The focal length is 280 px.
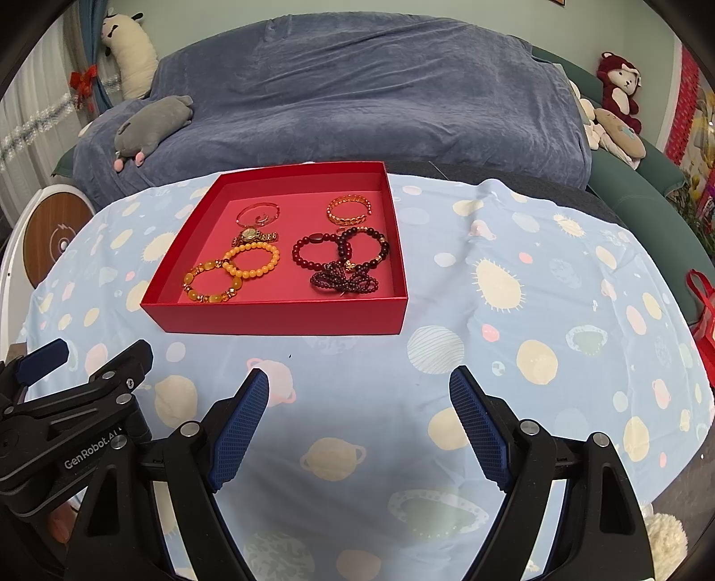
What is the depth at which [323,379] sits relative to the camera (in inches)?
8.38

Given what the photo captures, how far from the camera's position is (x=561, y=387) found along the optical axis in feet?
0.639

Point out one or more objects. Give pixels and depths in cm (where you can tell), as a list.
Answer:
- bunched strand (343,281)
- red open box (277,319): 21.6 cm
- red bag (704,308)

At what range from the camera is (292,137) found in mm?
761

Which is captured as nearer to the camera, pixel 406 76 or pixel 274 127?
pixel 274 127

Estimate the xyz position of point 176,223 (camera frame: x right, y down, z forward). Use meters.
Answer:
(-0.289, -0.123, 0.359)

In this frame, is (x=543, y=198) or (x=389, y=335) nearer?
(x=389, y=335)

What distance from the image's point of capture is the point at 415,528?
13.9 centimetres

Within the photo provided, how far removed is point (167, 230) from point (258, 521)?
41.0 cm

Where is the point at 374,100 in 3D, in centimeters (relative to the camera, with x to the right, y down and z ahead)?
(6.0, -79.2, 89.0)

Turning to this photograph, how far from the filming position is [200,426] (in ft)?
0.224

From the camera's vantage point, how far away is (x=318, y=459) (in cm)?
17.3

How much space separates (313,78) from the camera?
90.0cm

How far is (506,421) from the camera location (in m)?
0.072

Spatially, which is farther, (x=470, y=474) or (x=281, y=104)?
(x=281, y=104)

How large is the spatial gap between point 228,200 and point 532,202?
494 millimetres

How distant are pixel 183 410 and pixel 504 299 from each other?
1.059ft

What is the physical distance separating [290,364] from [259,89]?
1.294 metres
